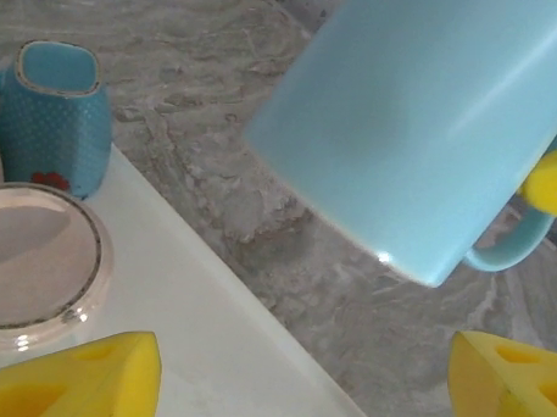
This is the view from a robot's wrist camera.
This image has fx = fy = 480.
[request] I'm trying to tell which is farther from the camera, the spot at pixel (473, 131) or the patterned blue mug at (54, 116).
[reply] The patterned blue mug at (54, 116) is deeper.
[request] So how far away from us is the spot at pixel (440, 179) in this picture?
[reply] Around 12.6 cm.
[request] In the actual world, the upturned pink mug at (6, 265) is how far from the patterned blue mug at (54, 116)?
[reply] 12.0 cm or so.
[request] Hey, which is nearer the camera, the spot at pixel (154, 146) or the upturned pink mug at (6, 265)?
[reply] Looks like the upturned pink mug at (6, 265).
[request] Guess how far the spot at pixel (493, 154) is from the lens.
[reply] About 12.7 cm from the camera.
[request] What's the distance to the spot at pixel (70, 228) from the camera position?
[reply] Looks like 23.3 cm.
